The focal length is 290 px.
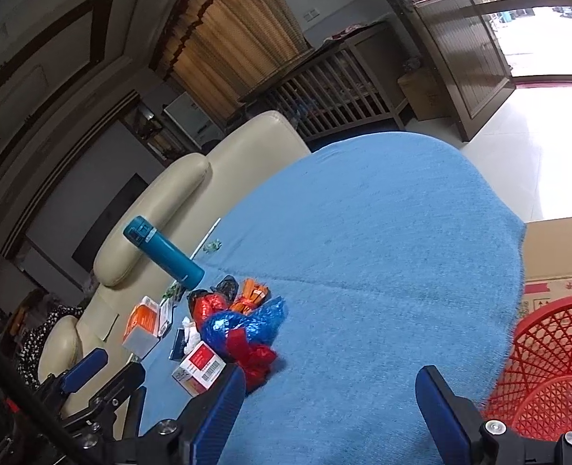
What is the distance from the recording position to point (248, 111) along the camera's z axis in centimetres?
358.0

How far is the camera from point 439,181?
0.375 m

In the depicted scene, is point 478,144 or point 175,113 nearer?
point 478,144

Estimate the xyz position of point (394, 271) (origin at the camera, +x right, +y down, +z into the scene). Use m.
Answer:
(0.120, 0.041, 0.310)

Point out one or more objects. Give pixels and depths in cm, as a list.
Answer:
- cardboard box (570, 252): 30.4 cm

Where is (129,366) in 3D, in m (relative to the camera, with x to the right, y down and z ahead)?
(-0.120, 0.090, 0.178)

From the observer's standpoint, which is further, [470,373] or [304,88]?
[304,88]

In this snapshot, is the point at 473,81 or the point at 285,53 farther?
the point at 285,53

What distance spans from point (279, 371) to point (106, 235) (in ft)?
14.842

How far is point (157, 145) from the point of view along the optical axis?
4.488 meters

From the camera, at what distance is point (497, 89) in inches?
58.58

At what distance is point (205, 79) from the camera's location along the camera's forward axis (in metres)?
3.821

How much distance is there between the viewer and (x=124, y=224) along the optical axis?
0.845 metres

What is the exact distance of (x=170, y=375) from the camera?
0.484 meters

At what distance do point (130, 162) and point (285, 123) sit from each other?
4077 mm

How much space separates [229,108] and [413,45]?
2.896 m

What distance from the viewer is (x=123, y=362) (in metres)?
0.799

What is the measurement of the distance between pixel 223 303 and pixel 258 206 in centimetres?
40.8
